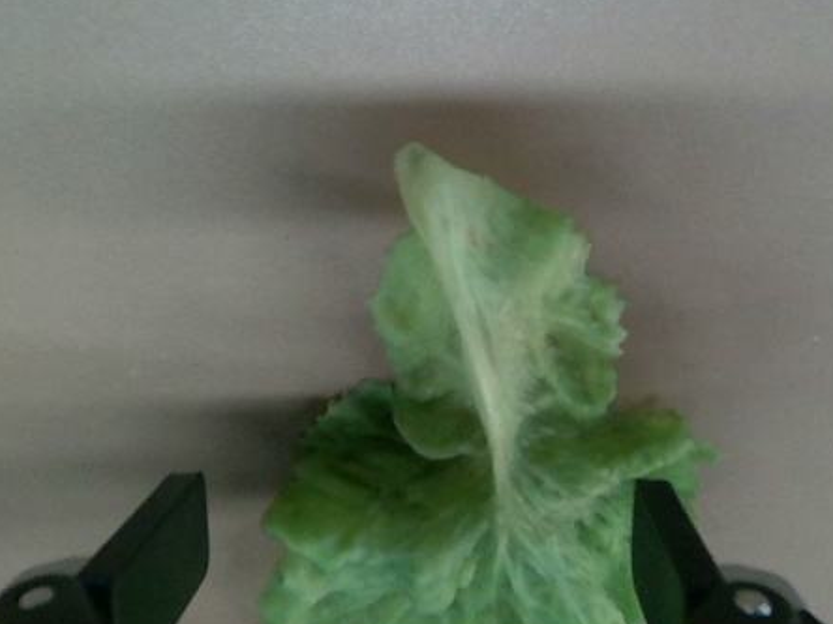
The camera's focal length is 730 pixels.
Prompt: In the image from the wrist camera, what shift lines the gripper up on the lettuce? Reply in plain English.
Response: Just 0.5 centimeters to the right and 1.6 centimeters down.

Prompt: Along the tool's pointing axis, how far past the tip is the lettuce? Reply in plain English.
Response: Still 1.8 centimeters.

